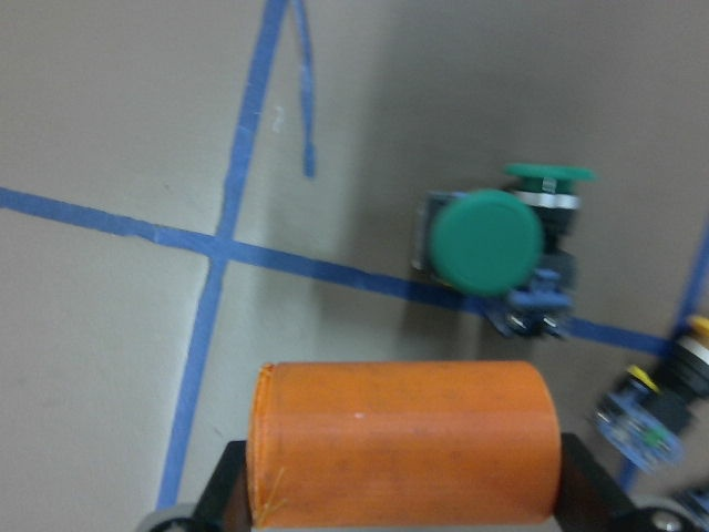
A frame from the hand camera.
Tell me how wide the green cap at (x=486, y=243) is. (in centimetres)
Best guess: 4.0 cm.
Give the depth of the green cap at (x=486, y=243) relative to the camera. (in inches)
The depth is 7.1 in.
